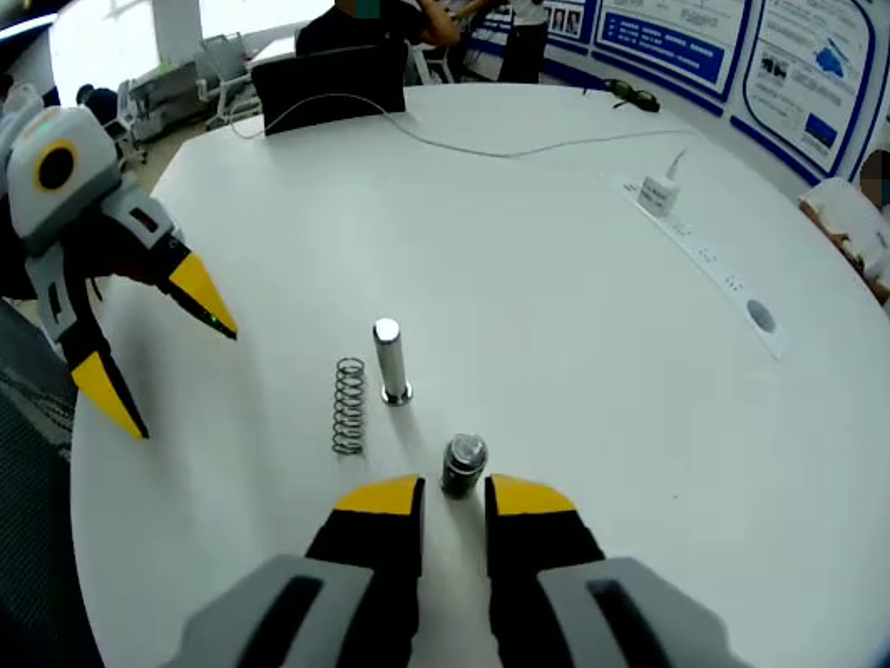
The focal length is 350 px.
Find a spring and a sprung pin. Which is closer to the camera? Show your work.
Spring: pixel (348, 404), depth ≈ 18.0 cm
Sprung pin: pixel (464, 464), depth ≈ 11.3 cm
Compare the depths: 11.3 < 18.0
Closer to the camera: sprung pin
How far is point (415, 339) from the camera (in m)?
0.214
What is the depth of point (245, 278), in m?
0.240
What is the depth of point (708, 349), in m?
0.220
